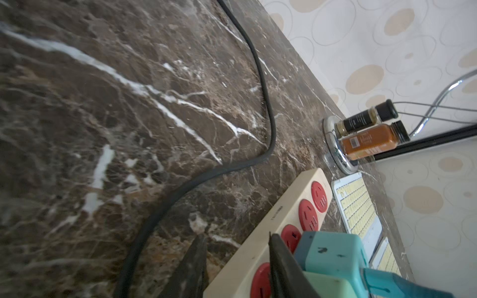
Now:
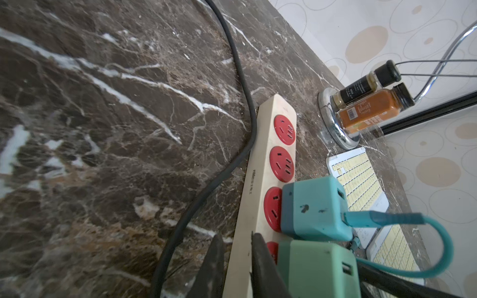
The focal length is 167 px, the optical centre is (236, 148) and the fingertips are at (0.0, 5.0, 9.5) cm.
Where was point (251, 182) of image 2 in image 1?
[276, 213]
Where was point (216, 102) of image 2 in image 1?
[246, 127]
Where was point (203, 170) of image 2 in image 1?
[239, 190]
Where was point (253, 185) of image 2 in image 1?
[276, 215]
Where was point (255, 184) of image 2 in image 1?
[279, 216]
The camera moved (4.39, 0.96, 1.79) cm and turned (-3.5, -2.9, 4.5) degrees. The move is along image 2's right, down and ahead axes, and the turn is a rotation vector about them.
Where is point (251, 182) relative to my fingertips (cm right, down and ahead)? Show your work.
Match in image 1: (276, 213)
Lens distortion: small
With the camera's turn undone = (276, 213) rotated by (3.5, 2.9, -4.5) degrees = (289, 199)
Parallax in x = 289 - 251 = 38 px
Pixels from centre = 289 - 236 = 53 px
Depth = (focal length · move right - pixels from centre · move ahead) / parallax = (167 · 4.39 - 53 · 1.79) / 38 = (733.13 - 94.87) / 38 = 638.26 / 38 = 16.8 cm
Right of the camera ≈ 1.5 cm
Down from the camera ≈ 3.2 cm
From the fingertips = (right, down, depth) - fingertips = (1.5, 3.2, 16.8) - (0.0, 5.0, 9.5) = (1.5, -1.8, 7.3) cm
Would the fingertips close on that exact spot? no
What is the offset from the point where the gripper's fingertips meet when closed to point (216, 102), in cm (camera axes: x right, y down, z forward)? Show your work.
Match in image 1: (246, 127)
Lens distortion: small
With the camera's turn undone = (246, 127) rotated by (3.5, 2.9, -4.5) degrees = (253, 115)
Parallax in x = 253 - 216 = 37 px
Pixels from centre = 253 - 236 = 17 px
Depth = (focal length · move right - pixels from centre · move ahead) / parallax = (167 · 4.39 - 17 · 1.79) / 37 = (733.13 - 30.43) / 37 = 702.7 / 37 = 19.0 cm
Right of the camera ≈ -2.3 cm
Down from the camera ≈ -4.9 cm
From the fingertips = (right, down, depth) - fingertips = (-2.3, -4.9, 19.0) - (0.0, 5.0, 9.5) = (-2.3, -9.9, 9.5) cm
Would the fingertips close on that exact spot? no
